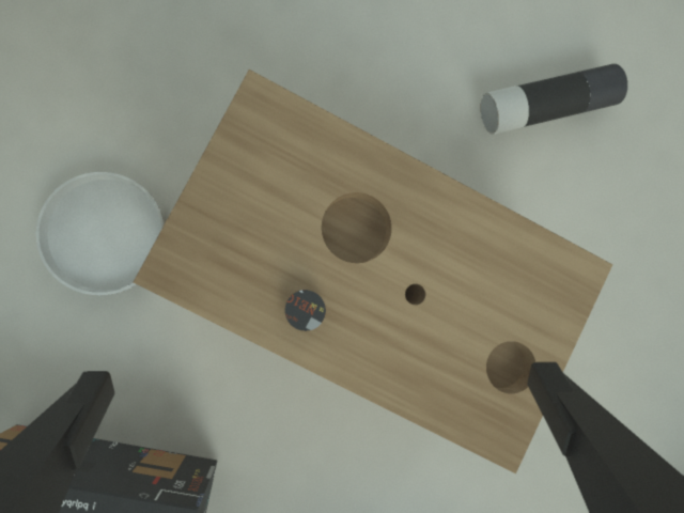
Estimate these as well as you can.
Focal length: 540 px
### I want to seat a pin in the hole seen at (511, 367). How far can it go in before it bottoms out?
Roughly 0.011m

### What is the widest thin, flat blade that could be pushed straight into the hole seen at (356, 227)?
Roughly 0.026m

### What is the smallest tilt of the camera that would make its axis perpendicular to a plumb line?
Roughly 84°

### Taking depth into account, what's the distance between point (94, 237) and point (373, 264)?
Roughly 0.146m

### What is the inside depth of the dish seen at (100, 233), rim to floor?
Roughly 0.007m

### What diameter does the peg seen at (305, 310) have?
Roughly 0.014m

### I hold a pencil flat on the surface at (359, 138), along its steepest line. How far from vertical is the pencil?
Roughly 90°

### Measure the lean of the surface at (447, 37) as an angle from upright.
Roughly 90°

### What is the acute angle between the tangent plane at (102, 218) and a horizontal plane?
Roughly 0°

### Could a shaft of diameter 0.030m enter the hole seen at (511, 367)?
Nope

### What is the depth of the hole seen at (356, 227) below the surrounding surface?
Roughly 0.012m

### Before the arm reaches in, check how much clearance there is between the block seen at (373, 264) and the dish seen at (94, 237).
Roughly 0.012m

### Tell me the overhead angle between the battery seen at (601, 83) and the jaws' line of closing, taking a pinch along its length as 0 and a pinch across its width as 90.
Roughly 14°

